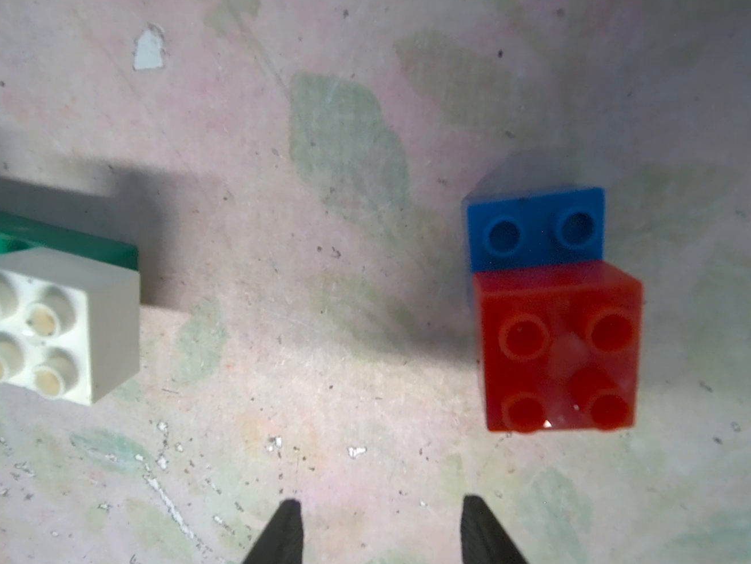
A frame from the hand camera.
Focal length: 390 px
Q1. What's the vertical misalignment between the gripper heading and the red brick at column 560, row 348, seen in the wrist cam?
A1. 4.1 cm up

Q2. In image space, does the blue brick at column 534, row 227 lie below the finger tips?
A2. no

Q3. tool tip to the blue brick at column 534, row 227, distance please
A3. 7.5 cm

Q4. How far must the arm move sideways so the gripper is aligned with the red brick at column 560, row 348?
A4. 3.9 cm to the right

